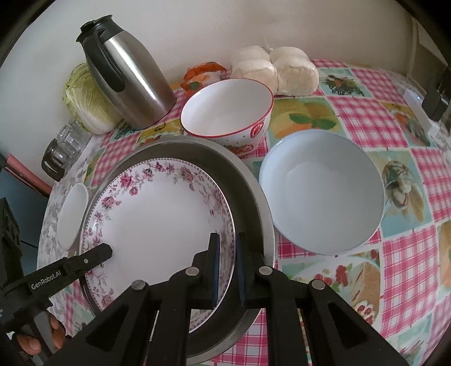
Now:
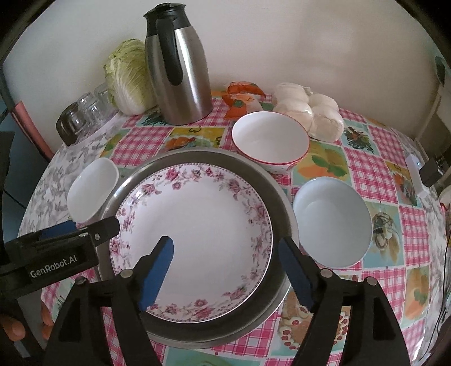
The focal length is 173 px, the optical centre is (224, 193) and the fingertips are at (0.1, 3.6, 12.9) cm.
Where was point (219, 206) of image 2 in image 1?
[179, 201]
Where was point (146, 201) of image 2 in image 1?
[109, 215]
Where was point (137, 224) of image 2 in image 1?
[106, 240]
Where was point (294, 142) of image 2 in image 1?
[255, 102]
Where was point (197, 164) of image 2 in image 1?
[145, 162]
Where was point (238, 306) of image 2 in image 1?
[210, 316]
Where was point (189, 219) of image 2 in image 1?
[151, 223]
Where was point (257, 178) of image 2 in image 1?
[212, 158]
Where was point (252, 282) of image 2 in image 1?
[219, 289]
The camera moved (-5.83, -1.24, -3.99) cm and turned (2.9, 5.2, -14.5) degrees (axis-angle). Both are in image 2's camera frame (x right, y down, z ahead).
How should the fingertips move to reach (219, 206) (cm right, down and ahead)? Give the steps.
Same point in image 1: (179, 201)
Lens distortion: small
Without the rotation = (179, 201) rotated by (-2.9, -5.2, 14.5) degrees = (160, 196)
Disparity in x = 160 - 219 = -59 px
Pixels from centre = 160 - 224 = -64 px
Depth = (focal length × move right - pixels from centre × move ahead) / disparity = (173 × (-5.83) - (-64) × (-3.99)) / (-59) = (-1008.59 - 255.36) / (-59) = -1263.95 / (-59) = 21.4 cm
Right of the camera = (x - centre x) × depth / focal length = (219 - 224) × 21.4 / 173 = -0.6 cm
Down from the camera = (y - centre y) × depth / focal length = (206 - 193) × 21.4 / 173 = 1.6 cm
Offset = (right, down, depth) - fingertips = (-0.6, 1.6, 21.4) - (0.1, 3.6, 12.9) = (-0.7, -2.0, 8.5) cm
If I closed now, would that point be between the fingertips? no
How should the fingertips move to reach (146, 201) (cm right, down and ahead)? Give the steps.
Same point in image 1: (109, 215)
Lens distortion: too large to triangulate
Depth by eye ≈ 20.7 cm
Right of the camera ≈ -10.1 cm
Down from the camera ≈ 1.0 cm
Offset = (right, down, depth) - fingertips = (-10.1, 1.0, 20.7) - (0.1, 3.6, 12.9) = (-10.2, -2.6, 7.8) cm
If I closed now, would that point be between the fingertips? no
